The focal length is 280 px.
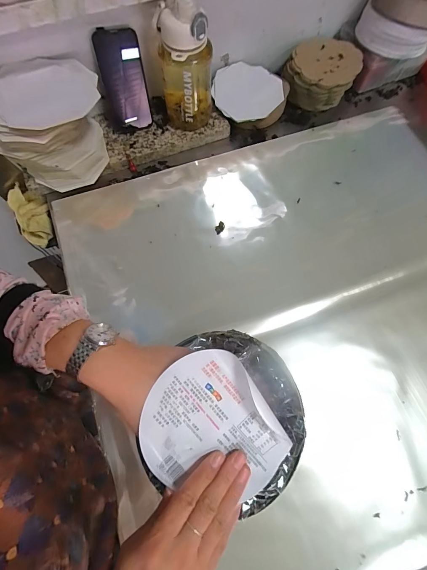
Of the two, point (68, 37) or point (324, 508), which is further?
point (68, 37)

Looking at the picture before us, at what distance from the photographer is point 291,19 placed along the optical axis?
0.549 m

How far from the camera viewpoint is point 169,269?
52.6cm

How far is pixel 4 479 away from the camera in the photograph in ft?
0.670

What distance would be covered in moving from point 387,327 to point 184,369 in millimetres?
344

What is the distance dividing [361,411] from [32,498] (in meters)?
0.410

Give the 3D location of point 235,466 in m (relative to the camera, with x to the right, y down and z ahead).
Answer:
(0.021, 0.175, 0.274)

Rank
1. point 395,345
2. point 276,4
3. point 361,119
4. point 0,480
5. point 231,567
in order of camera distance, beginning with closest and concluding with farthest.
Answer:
1. point 0,480
2. point 231,567
3. point 395,345
4. point 276,4
5. point 361,119

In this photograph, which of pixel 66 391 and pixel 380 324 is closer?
pixel 66 391

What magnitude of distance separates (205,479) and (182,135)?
1.871ft

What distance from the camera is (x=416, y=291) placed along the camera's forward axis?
0.463 meters

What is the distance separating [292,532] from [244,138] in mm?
678

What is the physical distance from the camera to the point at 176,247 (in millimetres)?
509

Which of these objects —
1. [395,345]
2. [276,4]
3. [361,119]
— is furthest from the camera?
[361,119]

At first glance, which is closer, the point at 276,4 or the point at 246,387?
the point at 246,387

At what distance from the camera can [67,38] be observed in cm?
45.0

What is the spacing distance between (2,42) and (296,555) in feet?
2.705

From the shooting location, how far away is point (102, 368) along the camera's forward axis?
0.895 ft

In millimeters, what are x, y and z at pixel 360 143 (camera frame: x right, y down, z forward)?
(296, -283, 569)

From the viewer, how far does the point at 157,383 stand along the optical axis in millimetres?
278

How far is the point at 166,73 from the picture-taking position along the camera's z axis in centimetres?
48.1

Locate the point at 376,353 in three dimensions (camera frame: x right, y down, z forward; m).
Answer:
(0.251, 0.106, 0.436)

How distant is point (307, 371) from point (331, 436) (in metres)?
0.094
